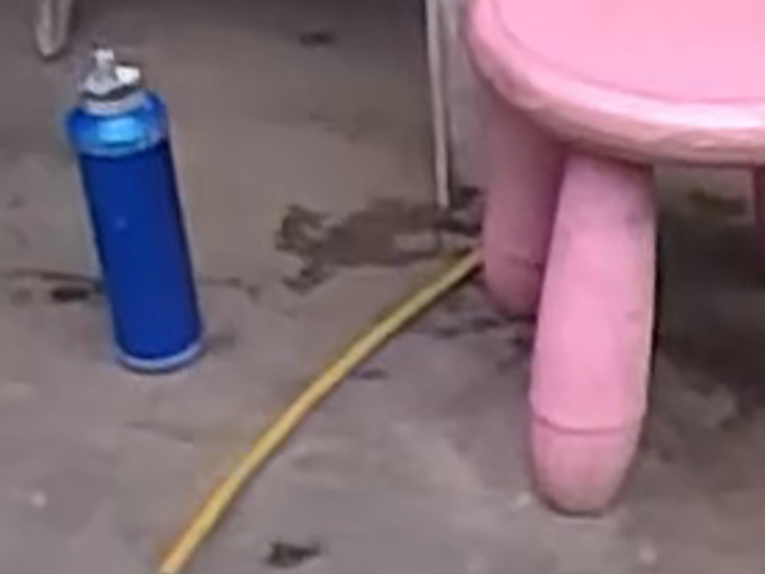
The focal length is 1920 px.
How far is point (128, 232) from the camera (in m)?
1.26
